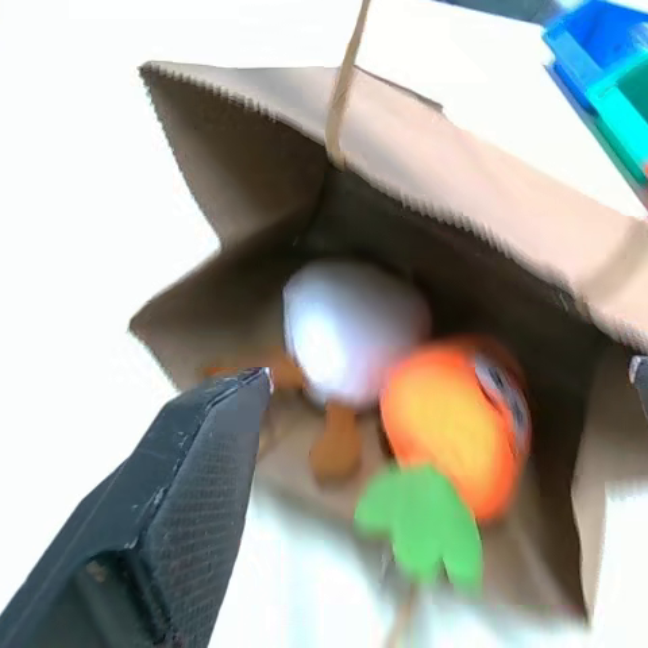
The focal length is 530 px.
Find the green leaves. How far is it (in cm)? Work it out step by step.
Location: (419, 521)
Opposite edges: (375, 477), (480, 582)
Size in pixels = √((480 − 375)² + (582 − 477)²) = 148 px
Real size ≈ 4.7 cm
Distance = focal length × real size ÷ size in pixels = 530 × 4.7 ÷ 148 = 16.8 cm
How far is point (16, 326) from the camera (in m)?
0.236
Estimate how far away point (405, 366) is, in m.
0.211
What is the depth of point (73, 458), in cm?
21.0
